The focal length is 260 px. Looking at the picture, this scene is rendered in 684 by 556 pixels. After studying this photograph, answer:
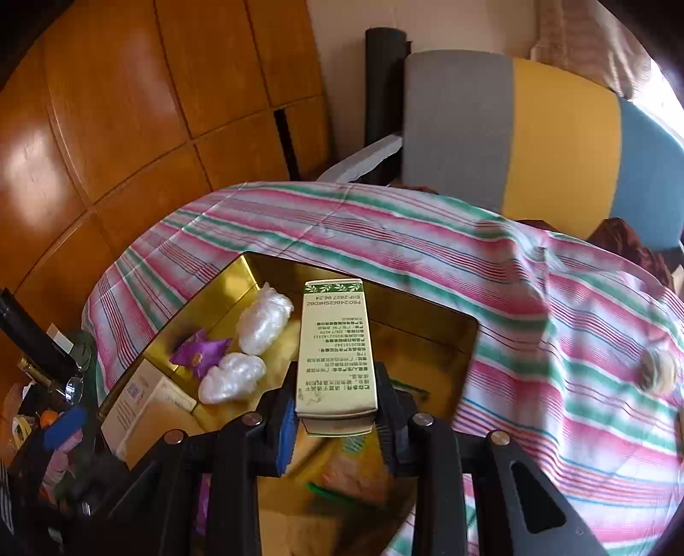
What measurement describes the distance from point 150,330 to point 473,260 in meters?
0.450

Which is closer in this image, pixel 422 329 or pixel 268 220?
pixel 422 329

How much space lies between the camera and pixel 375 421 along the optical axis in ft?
0.308

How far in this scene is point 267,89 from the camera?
770 millimetres

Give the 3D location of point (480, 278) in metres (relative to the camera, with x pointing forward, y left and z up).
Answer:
(0.273, -0.170, 0.024)

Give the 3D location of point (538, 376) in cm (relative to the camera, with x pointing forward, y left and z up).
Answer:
(16.5, -17.1, -6.5)

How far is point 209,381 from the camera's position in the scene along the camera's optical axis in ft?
0.646

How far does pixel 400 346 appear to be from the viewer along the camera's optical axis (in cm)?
23.8

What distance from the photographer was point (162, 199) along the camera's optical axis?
65.3cm

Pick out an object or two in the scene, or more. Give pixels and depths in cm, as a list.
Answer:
- tin (240,282): 31.4 cm
- striped cloth (533,300): 21.1 cm
- bundles (257,337): 24.1 cm
- cream-and-green box (334,342): 10.8 cm

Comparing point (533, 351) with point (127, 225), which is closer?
point (533, 351)

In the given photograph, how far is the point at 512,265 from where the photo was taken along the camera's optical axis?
0.255m

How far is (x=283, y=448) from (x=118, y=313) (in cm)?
48.0

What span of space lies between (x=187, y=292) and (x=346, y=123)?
1183 millimetres

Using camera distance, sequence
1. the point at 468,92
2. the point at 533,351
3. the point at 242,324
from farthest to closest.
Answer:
the point at 468,92, the point at 242,324, the point at 533,351

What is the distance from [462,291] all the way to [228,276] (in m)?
0.271

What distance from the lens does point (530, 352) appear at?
0.612 ft

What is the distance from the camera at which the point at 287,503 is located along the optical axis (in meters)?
0.146
